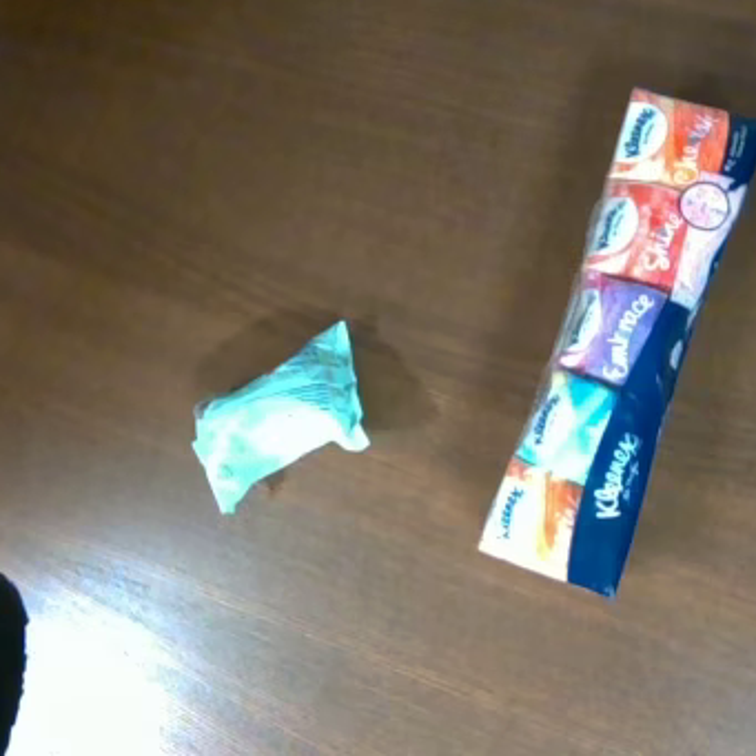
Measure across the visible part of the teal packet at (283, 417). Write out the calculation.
Actual size ≈ 10.6 cm
Endpoints: (200, 458), (355, 383)
Apparent size = sqrt((355 - 200)^2 + (458 - 383)^2) = 172 px
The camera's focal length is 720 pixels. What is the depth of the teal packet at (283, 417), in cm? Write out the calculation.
Depth = focal length * actual size / apparent size = 720 * 10.6 / 172 = 44.4 cm
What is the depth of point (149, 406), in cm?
49.0
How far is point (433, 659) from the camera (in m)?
0.43
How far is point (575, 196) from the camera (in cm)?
45.0
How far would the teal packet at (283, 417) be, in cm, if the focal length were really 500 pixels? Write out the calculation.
Depth = focal length * actual size / apparent size = 500 * 10.6 / 172 = 30.8 cm
